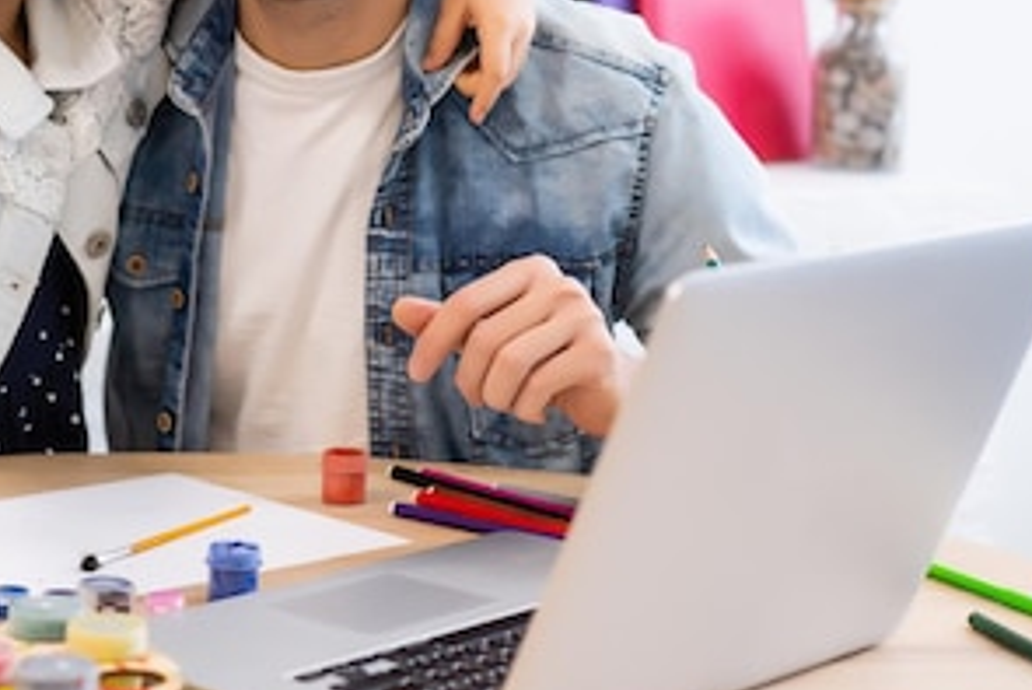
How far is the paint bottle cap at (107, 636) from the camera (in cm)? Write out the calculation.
Edge pixels: (66, 635), (147, 639)
Actual size parallel to the image plane ≈ 3.5 cm
Size in pixels = √((147 - 66)² + (639 - 635)²) = 81 px
Focal length ≈ 2720 px
Depth = focal length · actual size / size in pixels = 2720 · 3.5 / 81 = 117.5 cm
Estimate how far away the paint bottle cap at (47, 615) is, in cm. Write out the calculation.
Edge pixels: (7, 614), (75, 614)
Actual size parallel to the image plane ≈ 2.9 cm
Size in pixels = 75 - 7 = 68 px
Depth = focal length · actual size / size in pixels = 2720 · 2.9 / 68 = 116.0 cm
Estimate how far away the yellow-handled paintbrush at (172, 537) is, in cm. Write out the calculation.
Edge pixels: (79, 568), (251, 509)
Actual size parallel to the image plane ≈ 10.2 cm
Size in pixels = √((251 - 79)² + (568 - 509)²) = 182 px
Depth = focal length · actual size / size in pixels = 2720 · 10.2 / 182 = 152.4 cm
